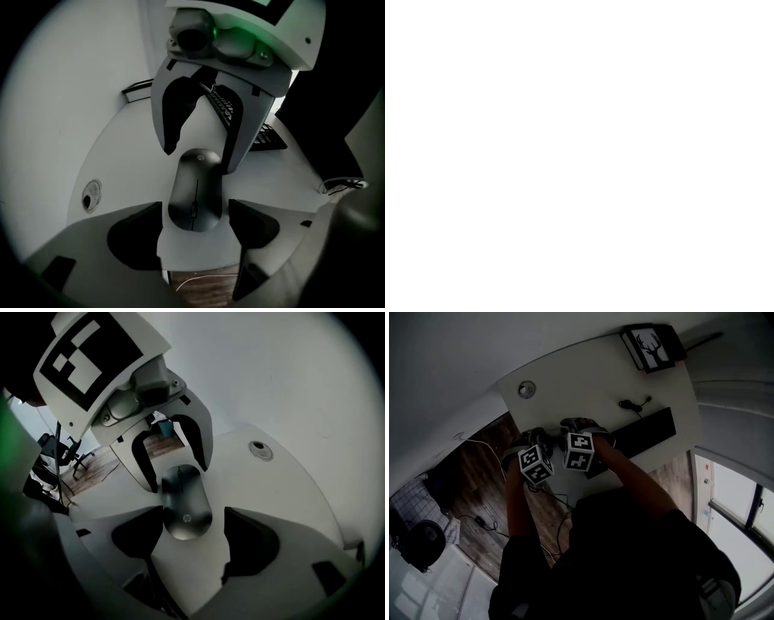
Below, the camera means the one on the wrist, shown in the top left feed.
- How far away from the viewer does the black mouse at x=195, y=191 sit?
A: 3.4 inches
B: 2.0 inches
- A: 3.4 inches
- Going by depth from the camera, is pixel x=119, y=88 the nearer one relative to pixel x=242, y=167?
A: Yes
B: No
- B: No
- Pixel x=249, y=188 and pixel x=195, y=127: how much farther off is the second one?
A: 3.2 inches
B: 5.0 inches
- A: 3.2 inches
- Which of pixel x=230, y=186 and pixel x=242, y=131 is at the greater distance from the camera?
A: pixel x=230, y=186
B: pixel x=242, y=131
- A: pixel x=230, y=186
- What distance separates pixel x=237, y=91 from the camera?
A: 9.5 inches
B: 1.6 inches
C: 2.9 inches
D: 5.2 inches
- C: 2.9 inches
- Now find how far the black mouse at x=195, y=191 is from pixel x=237, y=91.
A: 10.8 inches
B: 17.2 inches
C: 4.3 inches
D: 6.8 inches
- C: 4.3 inches
